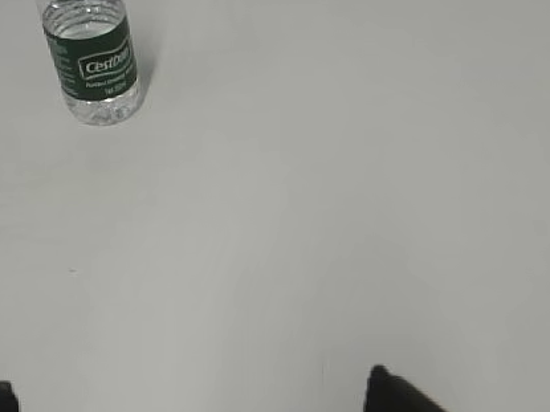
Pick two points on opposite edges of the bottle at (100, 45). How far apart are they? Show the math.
True span ≈ 5.9 cm
Endpoints: (52, 58), (132, 37)
Span in pixels = √((132 − 52)² + (58 − 37)²) = 83 px
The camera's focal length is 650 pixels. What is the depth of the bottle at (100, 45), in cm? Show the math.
Depth = focal length × true span / span in pixels = 650 × 5.9 / 83 = 46.2 cm
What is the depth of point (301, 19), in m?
0.556
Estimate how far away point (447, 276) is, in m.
0.397
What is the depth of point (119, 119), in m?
0.497
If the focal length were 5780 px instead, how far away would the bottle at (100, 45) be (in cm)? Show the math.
Depth = focal length × true span / span in pixels = 5780 × 5.9 / 83 = 410.9 cm
